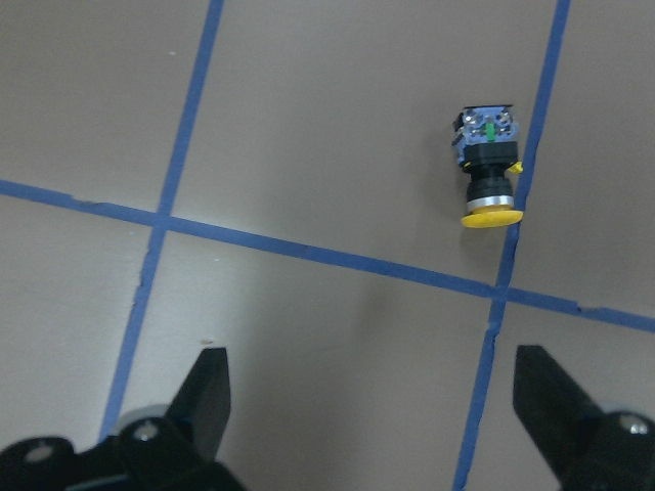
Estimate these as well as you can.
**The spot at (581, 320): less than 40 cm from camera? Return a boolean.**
True

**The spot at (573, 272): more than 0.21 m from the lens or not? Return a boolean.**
True

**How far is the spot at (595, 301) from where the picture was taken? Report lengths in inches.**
Estimated at 13.1 in.

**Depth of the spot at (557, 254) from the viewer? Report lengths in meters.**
0.334 m or so.

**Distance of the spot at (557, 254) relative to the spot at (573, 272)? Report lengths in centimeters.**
About 1.7 cm.

